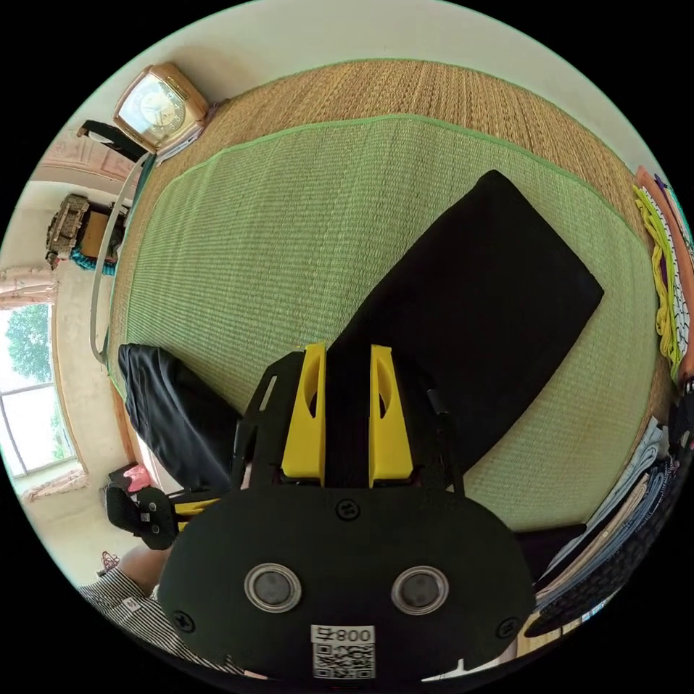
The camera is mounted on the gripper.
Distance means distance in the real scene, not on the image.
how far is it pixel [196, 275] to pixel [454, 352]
~13.4 inches
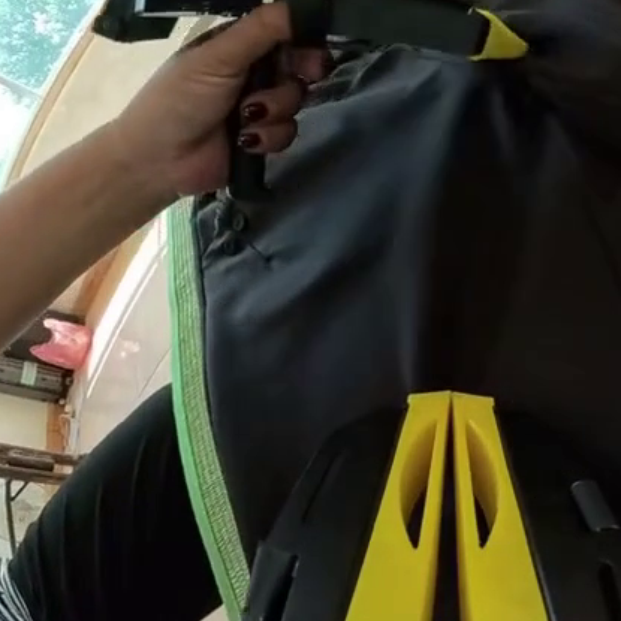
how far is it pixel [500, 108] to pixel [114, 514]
~14.0 inches
